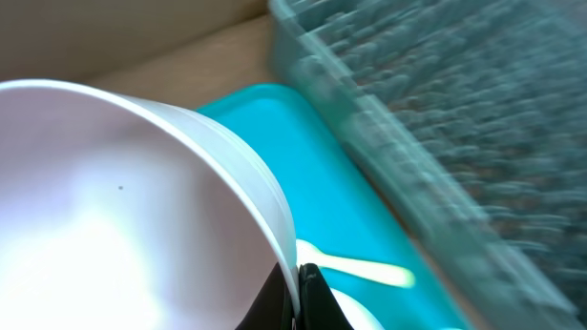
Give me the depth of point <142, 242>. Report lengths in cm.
14.6cm

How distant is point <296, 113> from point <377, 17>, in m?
0.203m

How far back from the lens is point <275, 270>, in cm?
8.5cm

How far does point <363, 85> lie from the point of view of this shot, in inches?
17.3in

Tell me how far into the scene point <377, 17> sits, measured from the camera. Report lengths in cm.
46.4cm

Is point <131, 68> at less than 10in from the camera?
no

